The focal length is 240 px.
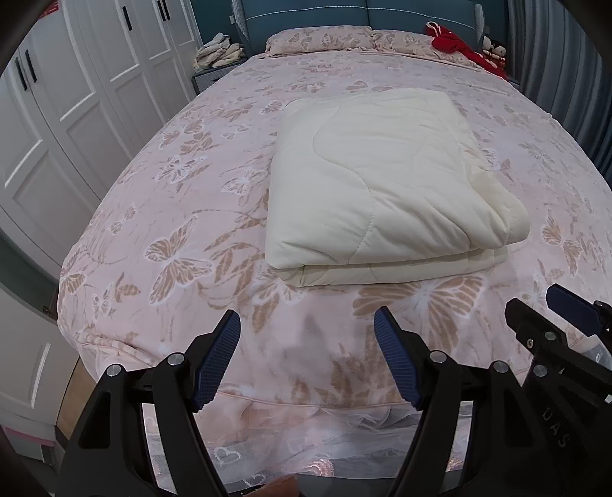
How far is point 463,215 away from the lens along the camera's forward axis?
14.8 centimetres

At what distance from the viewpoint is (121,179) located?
1.520 ft

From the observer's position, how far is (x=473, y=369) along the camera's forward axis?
2.50 inches

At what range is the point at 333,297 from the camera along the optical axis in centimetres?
23.3

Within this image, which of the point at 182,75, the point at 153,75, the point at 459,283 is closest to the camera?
the point at 459,283

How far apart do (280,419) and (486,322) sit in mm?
232

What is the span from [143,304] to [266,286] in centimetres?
17.1

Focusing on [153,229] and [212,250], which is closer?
[212,250]

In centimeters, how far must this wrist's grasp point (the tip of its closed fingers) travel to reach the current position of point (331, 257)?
6.5

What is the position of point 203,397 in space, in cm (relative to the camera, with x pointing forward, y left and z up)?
(6.3, 3.5, -5.1)

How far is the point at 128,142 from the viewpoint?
961 millimetres

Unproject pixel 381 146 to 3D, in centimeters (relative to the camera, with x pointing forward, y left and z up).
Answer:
(18.8, -6.7, 9.0)

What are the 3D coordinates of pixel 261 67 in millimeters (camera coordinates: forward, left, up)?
(918, 224, 911)

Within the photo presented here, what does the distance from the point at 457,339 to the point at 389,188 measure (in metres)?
0.17

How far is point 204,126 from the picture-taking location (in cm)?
53.4

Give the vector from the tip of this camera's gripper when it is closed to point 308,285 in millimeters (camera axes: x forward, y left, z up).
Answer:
(103, -3, -2)

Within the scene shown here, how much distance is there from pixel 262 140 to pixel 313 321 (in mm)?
373

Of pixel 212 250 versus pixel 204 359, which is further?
pixel 212 250

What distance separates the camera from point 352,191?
0.18 metres

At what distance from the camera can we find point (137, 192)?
40.0cm

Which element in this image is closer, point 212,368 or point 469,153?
point 212,368

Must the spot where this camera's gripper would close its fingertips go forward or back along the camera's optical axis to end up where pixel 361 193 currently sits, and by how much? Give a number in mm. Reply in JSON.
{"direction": "forward", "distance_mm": 43}

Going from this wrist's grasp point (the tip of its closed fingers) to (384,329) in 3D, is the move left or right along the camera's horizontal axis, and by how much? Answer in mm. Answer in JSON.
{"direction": "right", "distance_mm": 38}

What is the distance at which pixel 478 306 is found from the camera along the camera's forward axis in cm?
20.0

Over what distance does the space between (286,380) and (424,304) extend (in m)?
0.15

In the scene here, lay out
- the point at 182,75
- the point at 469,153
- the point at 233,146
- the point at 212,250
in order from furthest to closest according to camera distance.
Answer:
the point at 182,75 > the point at 233,146 > the point at 212,250 > the point at 469,153

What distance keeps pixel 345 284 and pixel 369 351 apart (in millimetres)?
72
